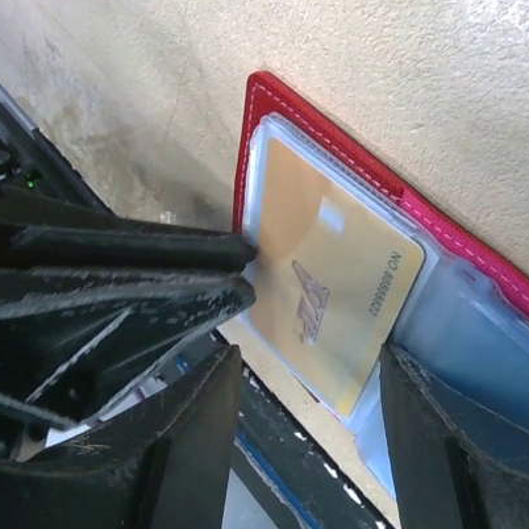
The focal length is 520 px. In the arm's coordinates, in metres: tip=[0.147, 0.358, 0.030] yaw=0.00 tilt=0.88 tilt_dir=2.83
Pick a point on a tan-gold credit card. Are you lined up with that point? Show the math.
Tan-gold credit card: at (336, 280)
Where the gripper would land, going straight down: (344, 335)
Offset right in the picture ~ -0.004 m
Offset up in the picture ~ 0.018 m
Picture right, in the arm's axes = (cos(yaw), sin(yaw)) = (cos(0.00), sin(0.00)) = (1.000, 0.000)
Picture up, in the arm's axes = (-sin(yaw), cos(yaw)) = (0.000, 1.000)
Move = offset right * picture right + offset up * picture up = -0.004 * (1.000, 0.000) + 0.018 * (0.000, 1.000) = (-0.004, 0.018) m
New position = tip + move = (0.147, 0.358) + (-0.004, 0.018) = (0.143, 0.376) m
Distance to move = sqrt((-0.004)**2 + 0.018**2) = 0.018 m
Lined up (within 0.02 m)? 0.018 < 0.02, so yes
